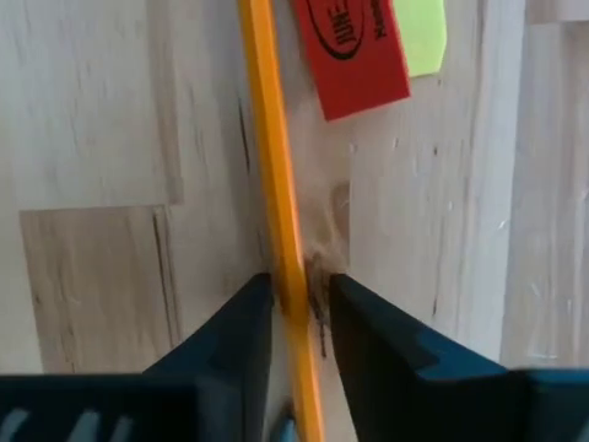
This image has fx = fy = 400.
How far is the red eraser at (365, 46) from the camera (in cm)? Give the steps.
True span ≈ 2.0 cm
Opposite edges: (309, 61), (399, 37)
Span in pixels = √((399 − 309)² + (61 − 37)²) = 93 px
Depth = focal length × true span ÷ span in pixels = 400 × 2.0 ÷ 93 = 8.6 cm
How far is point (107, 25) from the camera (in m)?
0.090
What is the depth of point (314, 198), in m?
0.099
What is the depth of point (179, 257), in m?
0.100
